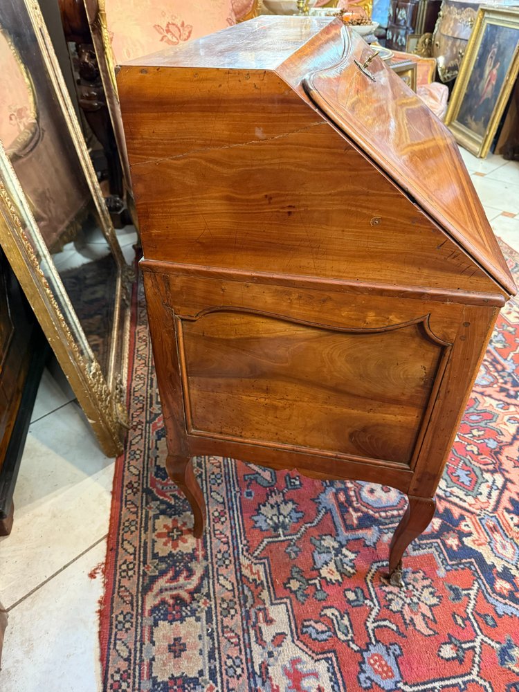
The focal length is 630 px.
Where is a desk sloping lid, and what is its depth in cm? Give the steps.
Location: (397, 138)
Edge pixels: (312, 39), (515, 290)
Apparent span = sqrt((515 - 312)**2 + (290 - 39)**2) = 323 px
True span ~ 45.0 cm
Distance = focal length * true span / apparent span = 630 * 45.0 / 323 = 87.8 cm
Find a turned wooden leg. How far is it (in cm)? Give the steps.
Location: (409, 533)
Edge pixels: (389, 581), (424, 497)
Apparent span = sqrt((424 - 389)**2 + (581 - 497)**2) = 91 px
True span ~ 16.2 cm
Distance = focal length * true span / apparent span = 630 * 16.2 / 91 = 112.2 cm
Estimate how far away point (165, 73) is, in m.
0.760
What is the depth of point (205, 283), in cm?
89.0
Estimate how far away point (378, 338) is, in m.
0.892
